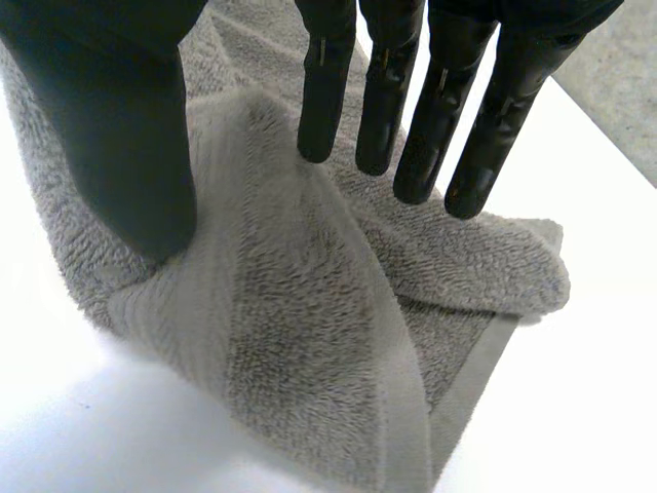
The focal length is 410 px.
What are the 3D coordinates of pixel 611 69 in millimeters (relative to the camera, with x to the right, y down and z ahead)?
(399, -242, 558)

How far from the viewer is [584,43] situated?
57.5 centimetres

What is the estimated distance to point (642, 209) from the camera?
500mm

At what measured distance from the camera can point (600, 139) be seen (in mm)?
564

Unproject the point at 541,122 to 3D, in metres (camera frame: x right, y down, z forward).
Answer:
(0.283, -0.157, 0.525)

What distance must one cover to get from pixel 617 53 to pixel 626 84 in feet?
0.145

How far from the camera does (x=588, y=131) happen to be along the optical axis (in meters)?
0.561

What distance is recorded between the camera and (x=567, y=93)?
0.604 m

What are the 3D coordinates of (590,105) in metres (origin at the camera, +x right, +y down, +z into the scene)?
(0.388, -0.201, 0.585)

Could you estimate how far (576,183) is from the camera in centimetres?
47.7

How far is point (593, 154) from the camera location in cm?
53.1

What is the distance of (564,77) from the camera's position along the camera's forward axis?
604 millimetres

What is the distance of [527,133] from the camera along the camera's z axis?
497mm
